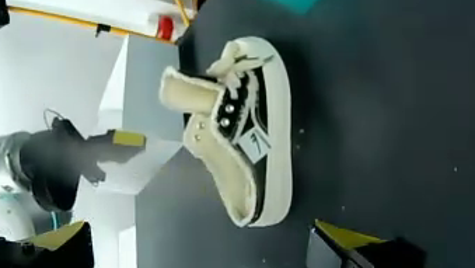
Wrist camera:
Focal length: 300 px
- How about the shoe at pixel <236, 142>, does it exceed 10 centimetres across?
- Yes
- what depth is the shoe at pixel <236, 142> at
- It's roughly 332 millimetres from the lens.
